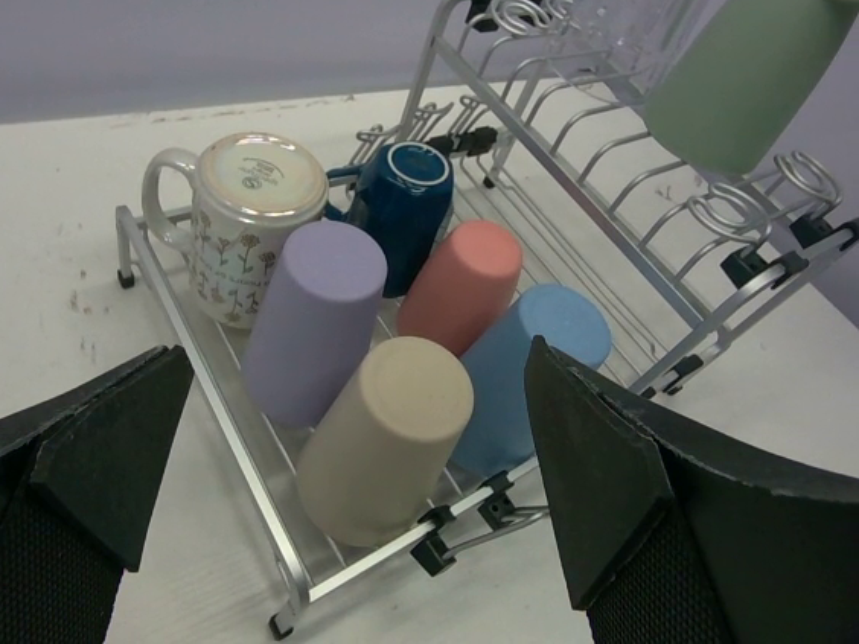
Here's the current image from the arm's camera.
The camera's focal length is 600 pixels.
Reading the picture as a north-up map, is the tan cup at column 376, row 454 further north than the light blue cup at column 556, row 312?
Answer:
no
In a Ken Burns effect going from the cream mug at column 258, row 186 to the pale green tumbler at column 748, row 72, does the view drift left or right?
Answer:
right
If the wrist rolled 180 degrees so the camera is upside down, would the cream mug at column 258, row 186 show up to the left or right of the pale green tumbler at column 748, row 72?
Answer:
right
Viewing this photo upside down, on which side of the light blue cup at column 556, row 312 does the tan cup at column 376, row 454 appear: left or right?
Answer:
right
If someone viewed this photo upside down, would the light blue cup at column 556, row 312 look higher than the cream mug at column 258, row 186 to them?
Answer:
yes
